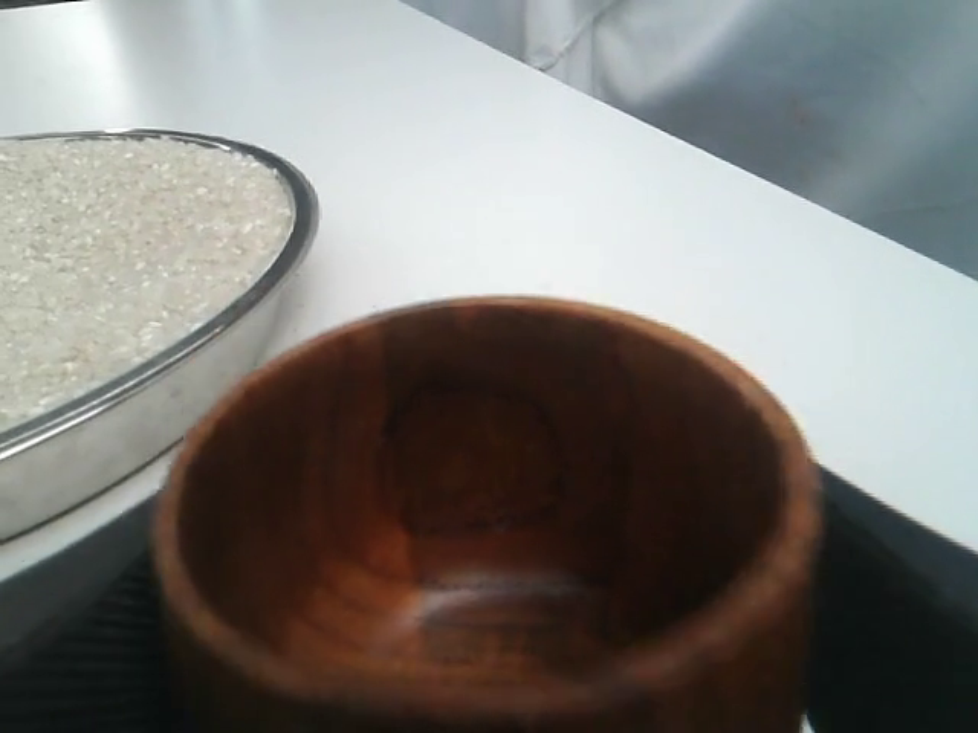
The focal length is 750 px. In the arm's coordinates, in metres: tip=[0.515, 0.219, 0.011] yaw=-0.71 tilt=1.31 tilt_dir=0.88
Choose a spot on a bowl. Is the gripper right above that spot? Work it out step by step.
Bowl: pixel (477, 512)
Where the gripper would land: (498, 587)
Gap right in the image ≈ -0.003 m
Gap up in the image ≈ 0.009 m
Image right, in the arm's axes = (cos(yaw), sin(yaw)) = (cos(-0.71), sin(-0.71)) = (0.758, -0.652)
Image up, in the arm's axes = (-sin(yaw), cos(yaw)) = (0.652, 0.758)
Move = gap right × image right + gap up × image up = -0.003 × (0.758, -0.652) + 0.009 × (0.652, 0.758) = (0.004, 0.009) m
Target = tip + move = (0.515, 0.219) + (0.004, 0.009) = (0.519, 0.228) m
Distance to move = √(0.004² + 0.009²) = 0.010 m
Lined up (within 0.02 m)? 0.010 < 0.02, so yes
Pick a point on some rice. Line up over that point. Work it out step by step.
Rice: pixel (133, 237)
Where the gripper would land: (498, 587)
Gap right in the image ≈ -0.113 m
Gap up in the image ≈ 0.133 m
Image right, in the arm's axes = (cos(yaw), sin(yaw)) = (cos(-0.71), sin(-0.71)) = (0.758, -0.652)
Image up, in the arm's axes = (-sin(yaw), cos(yaw)) = (0.652, 0.758)
Move = gap right × image right + gap up × image up = -0.113 × (0.758, -0.652) + 0.133 × (0.652, 0.758) = (0.001, 0.174) m
Target = tip + move = (0.515, 0.219) + (0.001, 0.174) = (0.516, 0.393) m
Distance to move = √(0.001² + 0.174²) = 0.174 m
Lined up before the move (within 0.02 m)? 0.174 ≥ 0.02, so no
